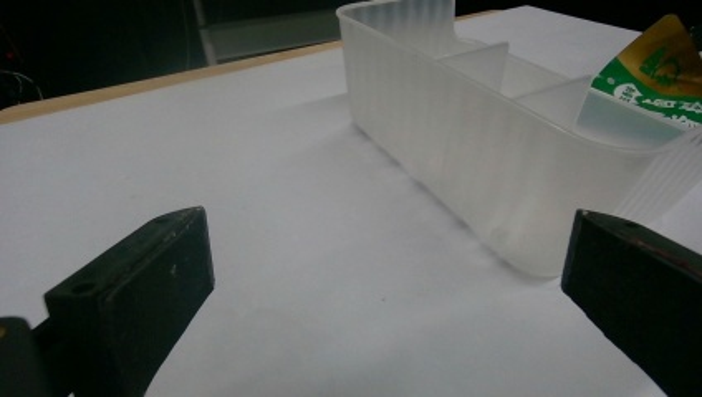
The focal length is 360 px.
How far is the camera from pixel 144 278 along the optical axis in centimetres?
6.4

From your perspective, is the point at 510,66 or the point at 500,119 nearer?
the point at 500,119

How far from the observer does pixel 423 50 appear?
13.04 inches

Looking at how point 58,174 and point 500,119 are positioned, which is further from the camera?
point 58,174

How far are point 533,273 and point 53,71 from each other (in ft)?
6.270

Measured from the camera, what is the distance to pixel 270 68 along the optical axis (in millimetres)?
428

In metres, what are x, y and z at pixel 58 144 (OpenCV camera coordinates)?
(-0.252, -0.047, 0.306)

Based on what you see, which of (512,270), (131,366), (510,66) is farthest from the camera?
(510,66)

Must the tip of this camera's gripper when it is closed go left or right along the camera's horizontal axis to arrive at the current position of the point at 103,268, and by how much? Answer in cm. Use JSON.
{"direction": "left", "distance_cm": 5.2}

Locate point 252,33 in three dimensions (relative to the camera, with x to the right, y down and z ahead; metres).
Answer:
(-0.446, -0.746, 1.617)

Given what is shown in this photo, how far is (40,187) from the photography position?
0.861ft

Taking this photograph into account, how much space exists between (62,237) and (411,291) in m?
0.220

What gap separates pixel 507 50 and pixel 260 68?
0.897 ft

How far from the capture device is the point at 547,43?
19.10 inches

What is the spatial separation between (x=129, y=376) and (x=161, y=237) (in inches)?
0.99

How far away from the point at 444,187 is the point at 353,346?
0.386ft

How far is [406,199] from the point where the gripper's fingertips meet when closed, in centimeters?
14.2

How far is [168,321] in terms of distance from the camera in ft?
0.232

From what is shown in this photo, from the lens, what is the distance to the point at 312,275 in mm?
204

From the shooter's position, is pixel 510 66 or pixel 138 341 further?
pixel 510 66

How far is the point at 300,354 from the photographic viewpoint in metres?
0.170

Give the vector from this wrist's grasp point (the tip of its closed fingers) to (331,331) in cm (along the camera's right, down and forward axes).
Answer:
(-1.9, 5.9, 6.5)

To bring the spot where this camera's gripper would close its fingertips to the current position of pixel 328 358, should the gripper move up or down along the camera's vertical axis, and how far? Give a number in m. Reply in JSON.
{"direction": "down", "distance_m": 0.068}

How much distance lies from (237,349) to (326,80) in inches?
12.22

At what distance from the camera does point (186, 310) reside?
0.252 ft

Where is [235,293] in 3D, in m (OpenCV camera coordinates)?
(-0.063, 0.052, 0.195)

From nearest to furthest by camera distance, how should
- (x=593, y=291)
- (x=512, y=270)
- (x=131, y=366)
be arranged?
(x=131, y=366) → (x=593, y=291) → (x=512, y=270)
